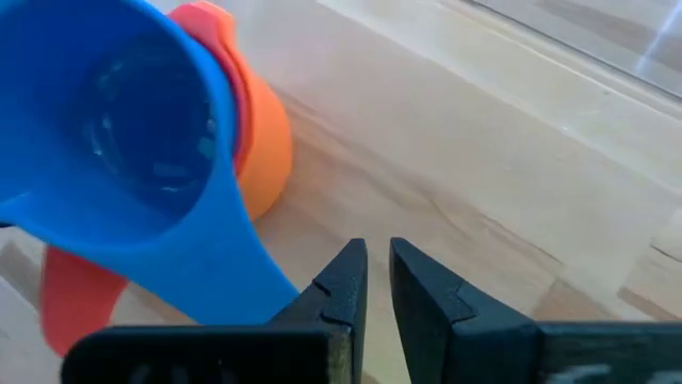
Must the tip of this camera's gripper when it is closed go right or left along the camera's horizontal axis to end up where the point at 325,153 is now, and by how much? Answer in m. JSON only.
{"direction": "left", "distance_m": 0.021}

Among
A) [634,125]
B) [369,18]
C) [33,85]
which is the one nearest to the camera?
[33,85]

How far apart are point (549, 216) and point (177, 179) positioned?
15.7cm

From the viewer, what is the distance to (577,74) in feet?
0.484

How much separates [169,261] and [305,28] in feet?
0.424

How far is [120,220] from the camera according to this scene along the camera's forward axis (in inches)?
4.73

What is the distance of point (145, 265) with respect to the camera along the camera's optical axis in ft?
0.353

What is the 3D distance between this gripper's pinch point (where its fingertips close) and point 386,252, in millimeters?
51

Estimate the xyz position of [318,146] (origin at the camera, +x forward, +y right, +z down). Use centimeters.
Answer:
(16.9, -1.4, -2.3)

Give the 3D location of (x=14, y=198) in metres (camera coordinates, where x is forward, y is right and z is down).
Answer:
(0.104, -0.102, 0.002)

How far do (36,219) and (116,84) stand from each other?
5.4 centimetres

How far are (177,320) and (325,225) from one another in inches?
3.71

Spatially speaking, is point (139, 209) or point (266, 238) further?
point (266, 238)

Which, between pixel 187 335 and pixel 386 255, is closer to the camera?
pixel 187 335

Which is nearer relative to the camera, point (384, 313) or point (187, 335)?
point (187, 335)

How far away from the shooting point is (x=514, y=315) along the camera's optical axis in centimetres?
6.1

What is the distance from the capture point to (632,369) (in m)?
0.035

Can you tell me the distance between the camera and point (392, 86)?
6.44 inches

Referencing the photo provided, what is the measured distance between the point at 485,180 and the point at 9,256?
270 millimetres

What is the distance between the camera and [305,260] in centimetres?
16.6

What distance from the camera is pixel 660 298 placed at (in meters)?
0.136

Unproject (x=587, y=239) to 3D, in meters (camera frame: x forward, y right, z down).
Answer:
(0.143, 0.101, 0.019)

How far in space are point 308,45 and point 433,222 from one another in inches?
4.21

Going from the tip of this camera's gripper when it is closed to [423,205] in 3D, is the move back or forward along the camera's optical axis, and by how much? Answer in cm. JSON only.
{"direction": "forward", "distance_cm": 4.8}

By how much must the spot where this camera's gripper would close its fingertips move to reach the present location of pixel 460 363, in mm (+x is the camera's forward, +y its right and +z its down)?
(-55, 8, 9)

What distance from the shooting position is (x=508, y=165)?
0.495 ft

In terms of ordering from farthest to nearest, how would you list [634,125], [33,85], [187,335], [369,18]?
[369,18], [634,125], [33,85], [187,335]
